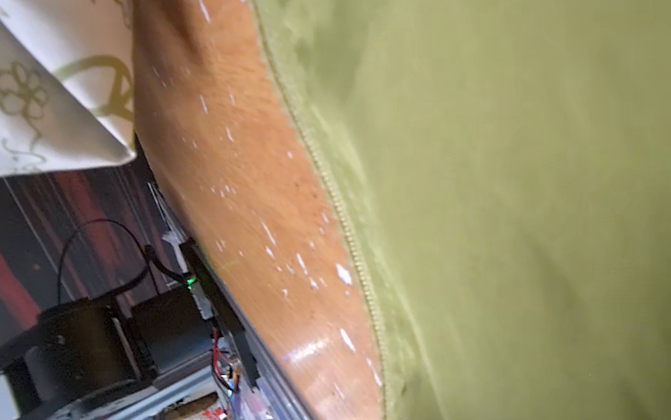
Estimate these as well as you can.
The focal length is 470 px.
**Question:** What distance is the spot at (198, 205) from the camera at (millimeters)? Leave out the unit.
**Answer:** 342

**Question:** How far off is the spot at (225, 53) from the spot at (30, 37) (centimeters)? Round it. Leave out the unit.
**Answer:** 5

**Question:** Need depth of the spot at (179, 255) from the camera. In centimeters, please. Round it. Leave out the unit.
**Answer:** 52

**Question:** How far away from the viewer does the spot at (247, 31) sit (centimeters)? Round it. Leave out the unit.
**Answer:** 12

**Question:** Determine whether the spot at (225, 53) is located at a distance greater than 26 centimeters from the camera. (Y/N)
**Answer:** N

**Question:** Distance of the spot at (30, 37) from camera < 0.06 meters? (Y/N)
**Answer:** N

